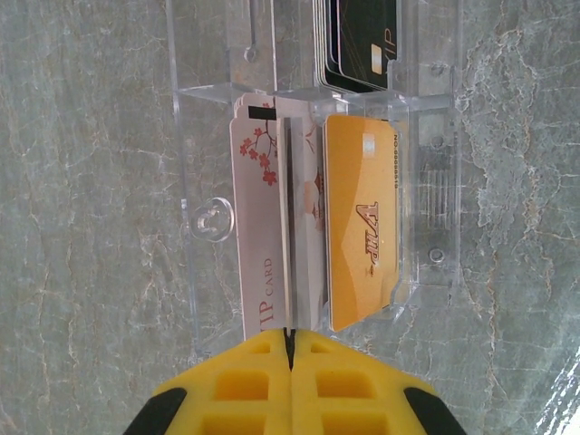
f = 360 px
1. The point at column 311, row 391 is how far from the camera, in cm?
I'd estimate 6.2 cm.
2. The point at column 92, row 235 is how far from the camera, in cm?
I'd estimate 28.7 cm.
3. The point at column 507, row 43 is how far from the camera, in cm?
I'd estimate 17.1 cm.
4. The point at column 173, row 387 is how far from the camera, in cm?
I'd estimate 6.4 cm.
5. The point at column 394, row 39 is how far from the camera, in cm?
I'd estimate 15.5 cm.
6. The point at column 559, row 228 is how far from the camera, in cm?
I'd estimate 17.3 cm.
